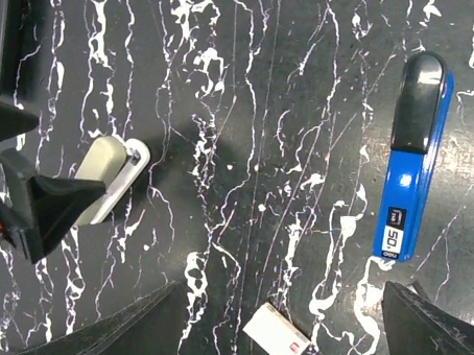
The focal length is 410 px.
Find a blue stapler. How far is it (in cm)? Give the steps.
Location: (426, 88)
Edge pixels: (392, 259), (433, 53)
Size in the image = sqrt((433 - 392)**2 + (259 - 53)**2) = 210 px
True size ~ 14.2 cm
Distance = focal length * true size / size in the image = 410 * 14.2 / 210 = 27.7 cm
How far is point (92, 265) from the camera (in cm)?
44.9
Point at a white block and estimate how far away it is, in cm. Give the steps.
Location: (270, 330)
Edge pixels: (264, 348), (289, 321)
Size in the image = sqrt((289 - 264)**2 + (348 - 321)**2) = 37 px
True size ~ 3.3 cm
Distance = focal length * true size / size in the image = 410 * 3.3 / 37 = 36.6 cm
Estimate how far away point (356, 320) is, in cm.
35.5
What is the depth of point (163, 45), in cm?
38.9
